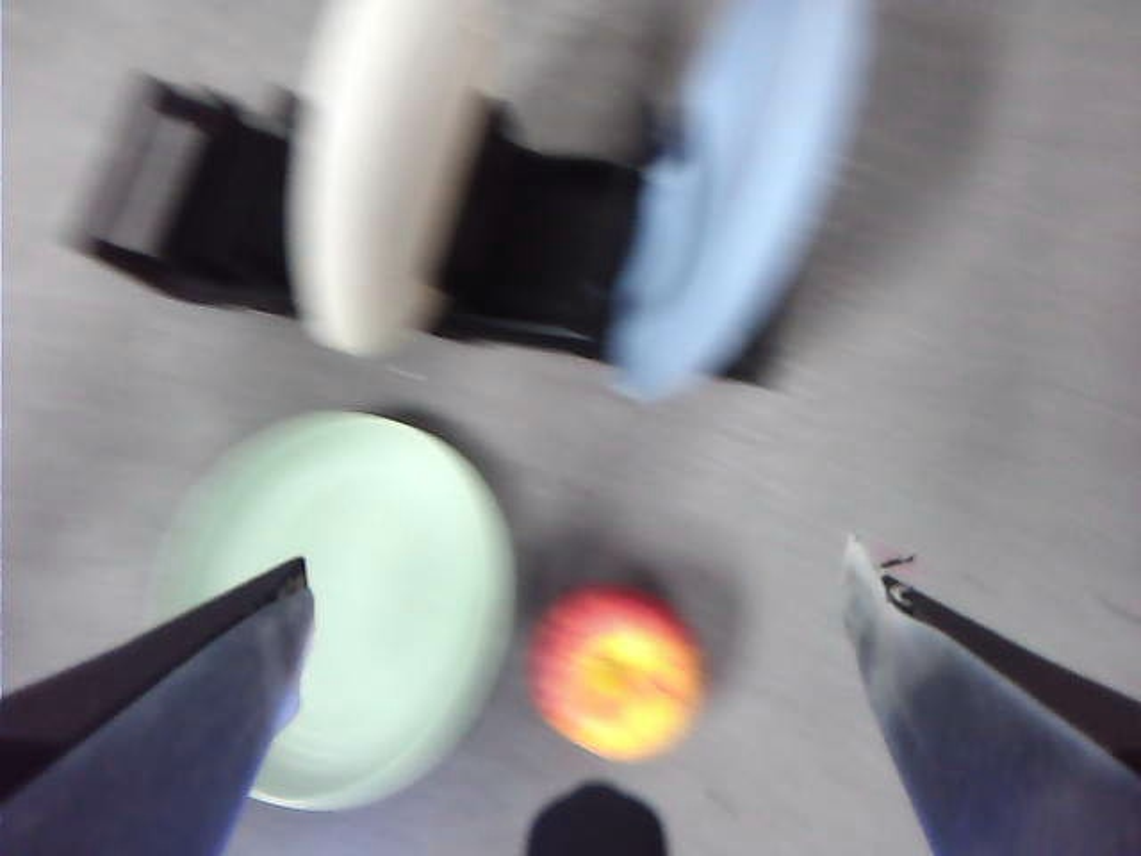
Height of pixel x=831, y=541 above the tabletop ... 0.0 cm
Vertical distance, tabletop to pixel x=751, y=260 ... 15.2 cm
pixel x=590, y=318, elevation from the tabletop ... 1.7 cm
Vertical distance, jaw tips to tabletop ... 26.3 cm
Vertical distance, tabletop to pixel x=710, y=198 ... 2.6 cm
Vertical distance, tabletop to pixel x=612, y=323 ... 2.1 cm
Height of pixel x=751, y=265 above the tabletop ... 15.0 cm
